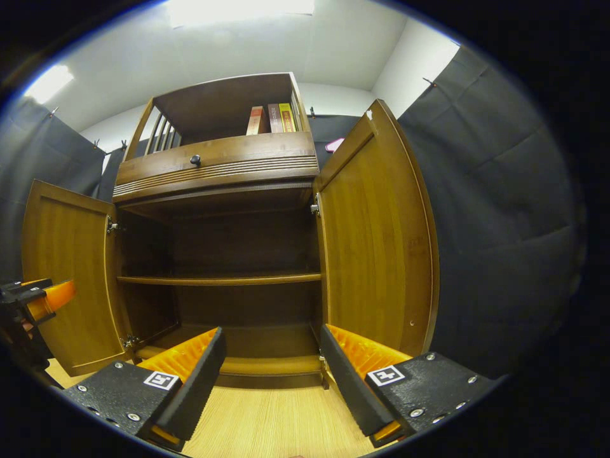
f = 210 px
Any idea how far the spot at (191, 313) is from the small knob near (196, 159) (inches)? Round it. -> 26 inches
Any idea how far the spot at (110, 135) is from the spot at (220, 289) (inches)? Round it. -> 100 inches
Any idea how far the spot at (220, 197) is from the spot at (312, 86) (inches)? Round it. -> 87 inches
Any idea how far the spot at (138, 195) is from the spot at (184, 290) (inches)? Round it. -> 19 inches
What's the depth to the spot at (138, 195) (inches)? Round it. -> 15 inches
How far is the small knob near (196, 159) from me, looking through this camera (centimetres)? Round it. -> 40 centimetres
